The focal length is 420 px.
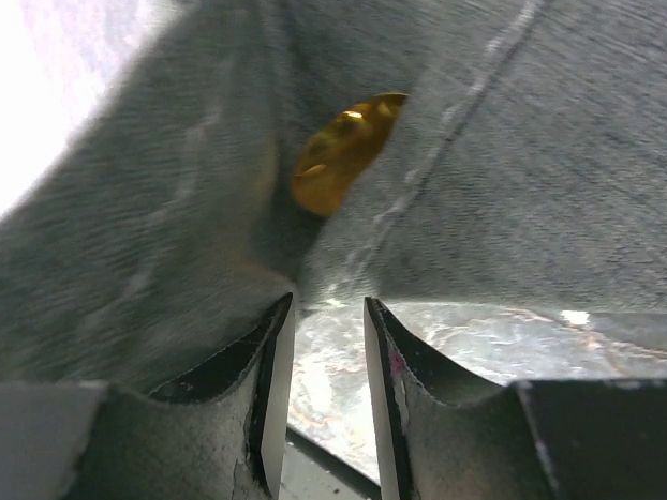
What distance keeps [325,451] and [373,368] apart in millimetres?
223

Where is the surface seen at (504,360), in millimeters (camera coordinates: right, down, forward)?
(66, 42, 160)

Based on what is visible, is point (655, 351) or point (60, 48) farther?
point (60, 48)

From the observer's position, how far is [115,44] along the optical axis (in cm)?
34.6

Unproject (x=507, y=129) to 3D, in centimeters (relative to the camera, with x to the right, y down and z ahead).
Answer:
(5.4, -3.7, 12.9)

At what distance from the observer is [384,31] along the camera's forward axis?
15.1 centimetres

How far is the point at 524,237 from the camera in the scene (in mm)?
136

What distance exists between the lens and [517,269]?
0.142 metres

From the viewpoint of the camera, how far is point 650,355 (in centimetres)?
12.1

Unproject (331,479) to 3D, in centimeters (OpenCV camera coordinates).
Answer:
(-0.1, 17.2, 31.0)

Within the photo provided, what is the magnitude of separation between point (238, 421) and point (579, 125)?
0.374ft

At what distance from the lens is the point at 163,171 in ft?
0.353

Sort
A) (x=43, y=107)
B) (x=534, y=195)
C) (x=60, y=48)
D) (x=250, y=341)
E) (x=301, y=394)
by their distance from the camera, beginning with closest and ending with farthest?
(x=250, y=341), (x=534, y=195), (x=301, y=394), (x=60, y=48), (x=43, y=107)

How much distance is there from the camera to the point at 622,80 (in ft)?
0.343

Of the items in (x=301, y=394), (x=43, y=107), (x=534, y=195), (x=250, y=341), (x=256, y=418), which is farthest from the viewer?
(x=43, y=107)

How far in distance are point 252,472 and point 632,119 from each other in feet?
0.395

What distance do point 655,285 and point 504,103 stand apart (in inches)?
2.64

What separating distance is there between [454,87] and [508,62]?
0.059 feet

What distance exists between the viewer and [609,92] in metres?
0.107

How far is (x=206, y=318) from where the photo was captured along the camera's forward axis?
0.422ft

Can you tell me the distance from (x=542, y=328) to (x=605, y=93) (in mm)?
77

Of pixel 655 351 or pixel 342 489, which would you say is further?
pixel 342 489
